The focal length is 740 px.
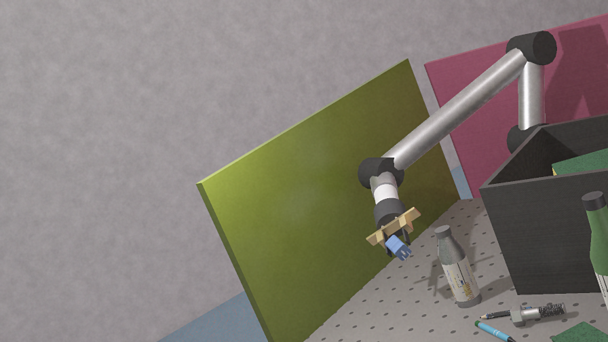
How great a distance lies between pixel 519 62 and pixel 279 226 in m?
0.617

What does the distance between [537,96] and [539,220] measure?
0.393 meters

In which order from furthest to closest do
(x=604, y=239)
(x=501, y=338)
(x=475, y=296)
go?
(x=475, y=296)
(x=501, y=338)
(x=604, y=239)

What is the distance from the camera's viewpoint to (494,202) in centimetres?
131.3

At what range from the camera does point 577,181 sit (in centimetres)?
120.2

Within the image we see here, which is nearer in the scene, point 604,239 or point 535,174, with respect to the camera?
point 604,239

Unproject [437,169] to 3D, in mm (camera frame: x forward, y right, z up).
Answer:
(1925, 347, 4)

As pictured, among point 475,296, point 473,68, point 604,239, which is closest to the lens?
point 604,239

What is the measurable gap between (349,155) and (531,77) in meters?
0.432

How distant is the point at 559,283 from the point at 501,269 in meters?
0.194

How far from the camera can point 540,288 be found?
133.2 centimetres

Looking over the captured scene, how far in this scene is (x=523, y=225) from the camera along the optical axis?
4.257ft

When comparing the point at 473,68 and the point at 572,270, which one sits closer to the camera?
the point at 572,270

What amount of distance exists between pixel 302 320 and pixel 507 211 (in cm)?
49.7

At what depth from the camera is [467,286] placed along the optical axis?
1385mm

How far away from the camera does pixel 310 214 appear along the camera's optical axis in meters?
1.595

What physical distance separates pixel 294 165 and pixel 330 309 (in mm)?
324

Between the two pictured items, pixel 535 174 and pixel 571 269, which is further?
pixel 535 174

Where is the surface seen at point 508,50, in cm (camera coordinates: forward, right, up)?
(160.5, 44.4, 26.1)

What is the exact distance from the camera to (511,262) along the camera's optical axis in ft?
4.414

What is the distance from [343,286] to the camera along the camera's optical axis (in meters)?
1.638

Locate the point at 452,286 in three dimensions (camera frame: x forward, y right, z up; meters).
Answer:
(1.396, 0.281, -0.219)

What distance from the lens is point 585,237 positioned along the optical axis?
123.6cm
